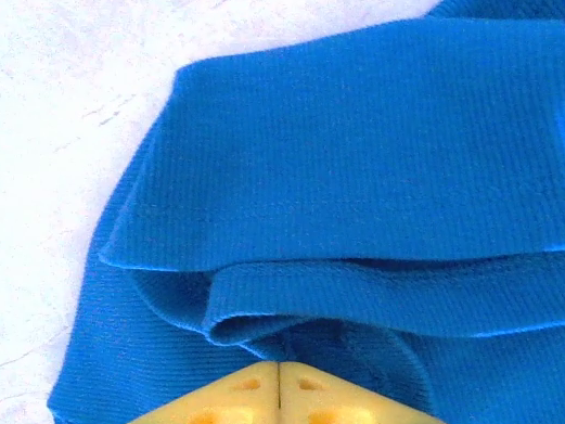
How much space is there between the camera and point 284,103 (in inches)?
4.56

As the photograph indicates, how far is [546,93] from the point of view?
0.329 feet

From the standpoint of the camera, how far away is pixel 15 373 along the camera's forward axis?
16.9 centimetres

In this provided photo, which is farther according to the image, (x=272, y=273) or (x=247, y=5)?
(x=247, y=5)

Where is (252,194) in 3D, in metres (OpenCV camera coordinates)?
(-0.008, -0.004, 0.110)

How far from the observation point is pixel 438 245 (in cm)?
9.7

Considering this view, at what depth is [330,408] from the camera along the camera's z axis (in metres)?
0.07

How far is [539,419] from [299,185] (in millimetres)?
90

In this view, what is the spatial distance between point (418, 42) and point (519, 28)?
2.4 centimetres

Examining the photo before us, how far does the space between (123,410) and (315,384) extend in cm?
8.3

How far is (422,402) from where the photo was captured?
0.339ft

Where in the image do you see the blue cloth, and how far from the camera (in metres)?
[370, 179], 0.105 metres

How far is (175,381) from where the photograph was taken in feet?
0.40

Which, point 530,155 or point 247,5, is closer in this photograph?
point 530,155

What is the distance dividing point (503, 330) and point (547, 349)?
0.092 ft

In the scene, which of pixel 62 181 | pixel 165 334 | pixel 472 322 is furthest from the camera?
pixel 62 181

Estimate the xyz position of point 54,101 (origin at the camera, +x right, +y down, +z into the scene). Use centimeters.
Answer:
(-7.6, -3.7, 14.1)

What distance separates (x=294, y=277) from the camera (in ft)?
0.32
